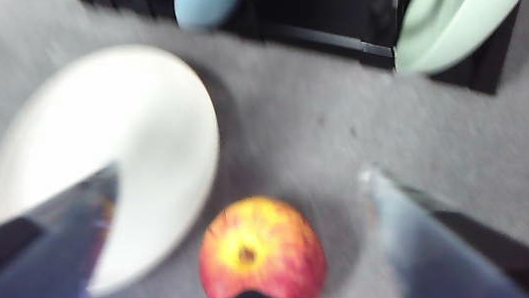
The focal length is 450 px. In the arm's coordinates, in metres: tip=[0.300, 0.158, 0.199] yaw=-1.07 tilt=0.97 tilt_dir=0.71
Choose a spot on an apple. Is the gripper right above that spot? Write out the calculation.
Apple: pixel (263, 251)
Spot straight below the gripper: (309, 263)
Gap right in the image ≈ -0.023 m
Gap up in the image ≈ 0.006 m
Image right, in the arm's axes = (cos(yaw), sin(yaw)) = (cos(-1.07), sin(-1.07)) = (0.480, -0.877)
Image up, in the arm's axes = (-sin(yaw), cos(yaw)) = (0.877, 0.480)
Move = gap right × image right + gap up × image up = -0.023 × (0.480, -0.877) + 0.006 × (0.877, 0.480) = (-0.006, 0.023) m
Goal = tip + move = (0.300, 0.158) + (-0.006, 0.023) = (0.294, 0.181) m
Distance to move = √((-0.006)² + 0.023²) = 0.024 m
Lined up (within 0.02 m)? 0.024 ≥ 0.02, so no
